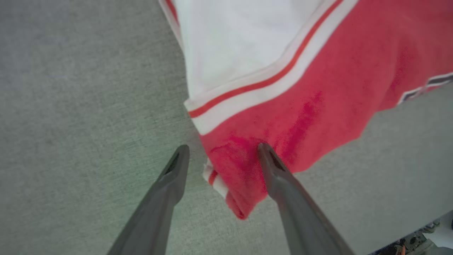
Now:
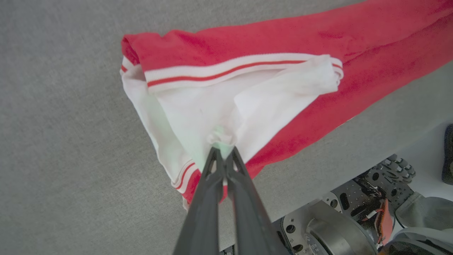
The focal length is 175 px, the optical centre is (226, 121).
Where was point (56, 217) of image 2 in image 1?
out of view
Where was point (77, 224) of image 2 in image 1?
out of view
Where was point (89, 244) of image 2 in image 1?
out of view
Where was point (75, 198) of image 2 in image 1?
[70, 242]
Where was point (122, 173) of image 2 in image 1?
hidden
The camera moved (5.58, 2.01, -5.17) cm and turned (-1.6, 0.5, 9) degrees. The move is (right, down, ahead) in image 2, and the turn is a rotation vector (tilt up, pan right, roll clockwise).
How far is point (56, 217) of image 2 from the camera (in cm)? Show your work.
In image 1: out of view, so can't triangulate
Depth ~ 16.9 cm
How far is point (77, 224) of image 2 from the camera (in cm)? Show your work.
In image 1: out of view, so can't triangulate
Depth ~ 17.5 cm
